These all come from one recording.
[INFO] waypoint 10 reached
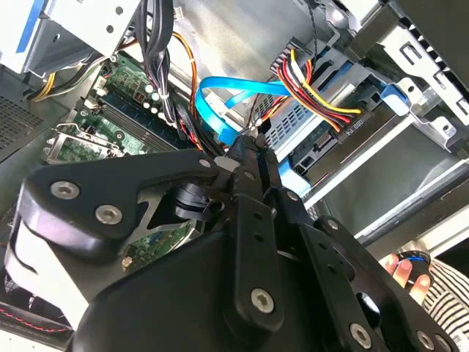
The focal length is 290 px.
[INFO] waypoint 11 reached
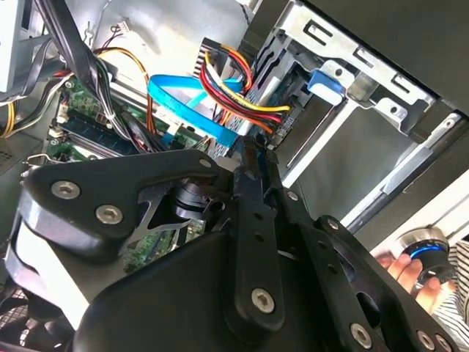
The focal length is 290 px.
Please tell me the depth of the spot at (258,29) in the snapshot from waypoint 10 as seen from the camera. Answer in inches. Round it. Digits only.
11
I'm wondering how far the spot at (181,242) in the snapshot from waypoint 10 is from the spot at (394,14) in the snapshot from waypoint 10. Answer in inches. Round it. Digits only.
11
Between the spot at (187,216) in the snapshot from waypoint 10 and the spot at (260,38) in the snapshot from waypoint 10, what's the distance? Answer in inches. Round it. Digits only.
10
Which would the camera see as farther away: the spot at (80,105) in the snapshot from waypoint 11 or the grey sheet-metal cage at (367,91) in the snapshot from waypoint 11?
spot at (80,105) in the snapshot from waypoint 11
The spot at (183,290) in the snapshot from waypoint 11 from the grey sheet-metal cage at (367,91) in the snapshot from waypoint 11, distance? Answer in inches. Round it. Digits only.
5
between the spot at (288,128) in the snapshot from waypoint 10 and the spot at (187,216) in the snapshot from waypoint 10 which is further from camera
spot at (288,128) in the snapshot from waypoint 10
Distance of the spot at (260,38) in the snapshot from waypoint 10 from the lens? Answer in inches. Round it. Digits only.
11
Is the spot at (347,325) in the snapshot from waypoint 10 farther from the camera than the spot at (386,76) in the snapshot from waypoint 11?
no
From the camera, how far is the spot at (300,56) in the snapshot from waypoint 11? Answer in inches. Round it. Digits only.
6
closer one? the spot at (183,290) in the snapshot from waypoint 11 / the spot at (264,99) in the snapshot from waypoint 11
spot at (183,290) in the snapshot from waypoint 11
